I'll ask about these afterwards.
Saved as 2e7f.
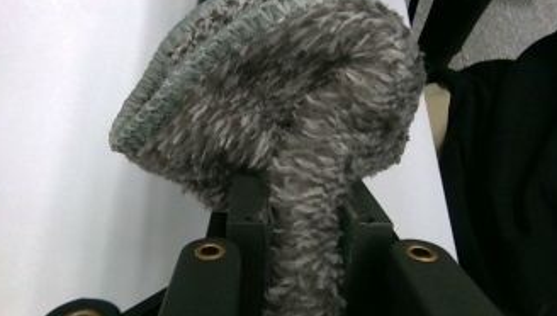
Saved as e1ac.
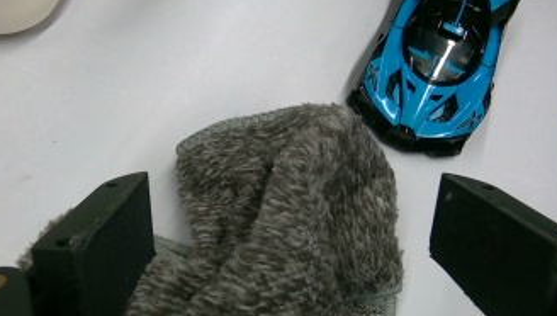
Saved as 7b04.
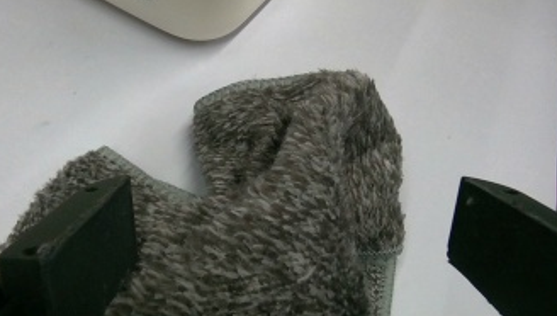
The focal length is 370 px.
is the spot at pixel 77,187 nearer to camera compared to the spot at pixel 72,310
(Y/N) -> N
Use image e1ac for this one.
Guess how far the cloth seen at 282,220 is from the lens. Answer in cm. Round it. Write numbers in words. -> ten centimetres
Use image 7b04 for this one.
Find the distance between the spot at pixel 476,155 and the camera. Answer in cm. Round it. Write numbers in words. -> twenty-two centimetres
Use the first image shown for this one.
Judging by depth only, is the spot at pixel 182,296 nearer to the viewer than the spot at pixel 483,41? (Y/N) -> Y
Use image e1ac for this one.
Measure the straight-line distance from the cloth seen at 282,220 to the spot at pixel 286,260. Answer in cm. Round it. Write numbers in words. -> one centimetre
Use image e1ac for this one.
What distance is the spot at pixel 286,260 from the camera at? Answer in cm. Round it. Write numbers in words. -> nine centimetres
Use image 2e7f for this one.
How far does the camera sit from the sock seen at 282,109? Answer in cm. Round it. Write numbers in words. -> nine centimetres
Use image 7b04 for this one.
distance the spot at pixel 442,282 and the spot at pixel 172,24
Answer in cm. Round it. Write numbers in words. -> nineteen centimetres
